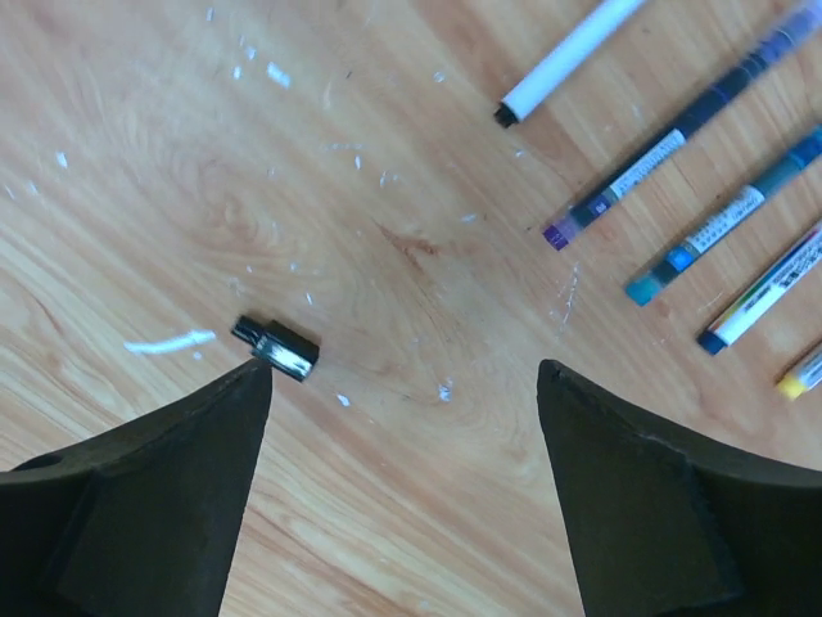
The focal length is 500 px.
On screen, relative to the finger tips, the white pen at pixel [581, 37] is higher.
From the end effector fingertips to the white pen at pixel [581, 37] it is 12.7 centimetres.
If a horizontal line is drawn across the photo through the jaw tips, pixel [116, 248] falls above it.
